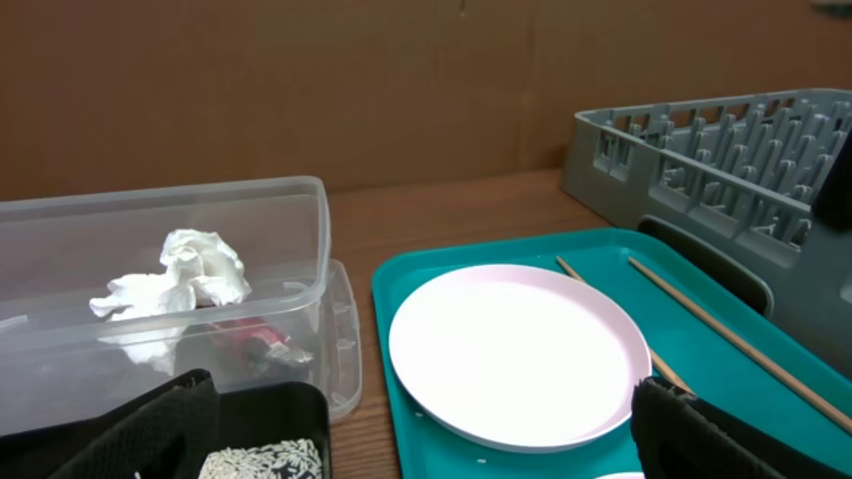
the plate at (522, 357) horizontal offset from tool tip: Right by 7.1 centimetres
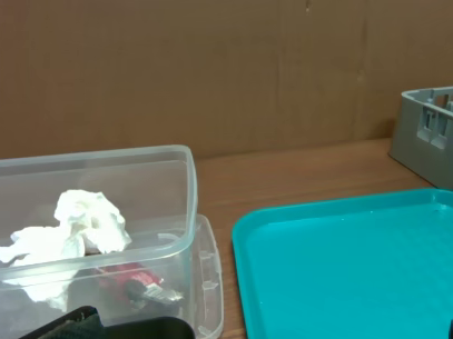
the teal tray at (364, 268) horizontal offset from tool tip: Right by 8.6 centimetres
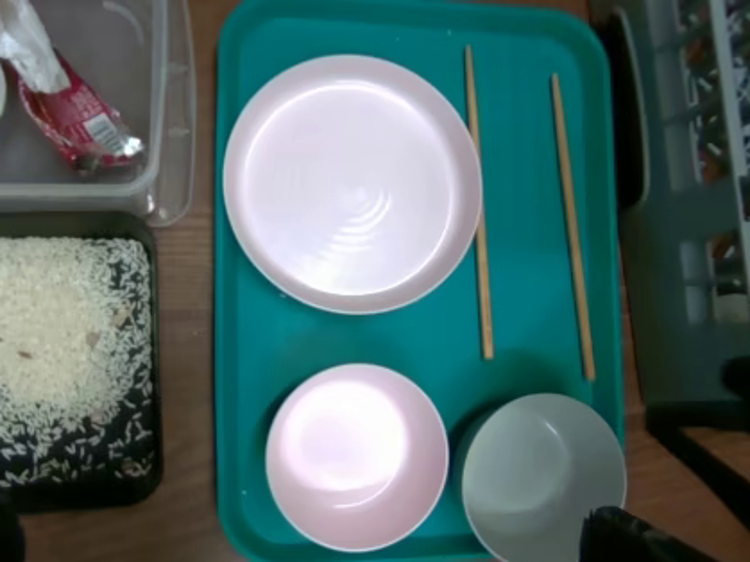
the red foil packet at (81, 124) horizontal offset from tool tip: Left by 15.2 centimetres
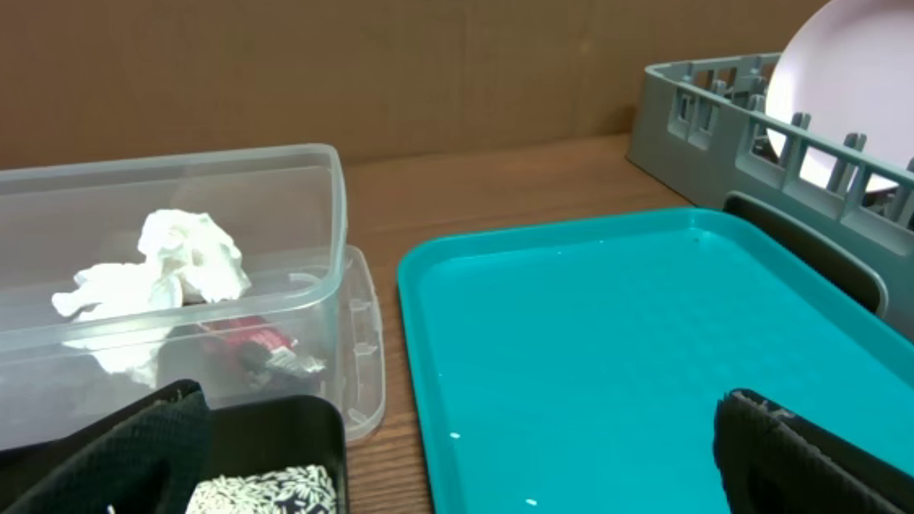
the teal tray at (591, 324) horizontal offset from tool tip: Right by 8.6 centimetres
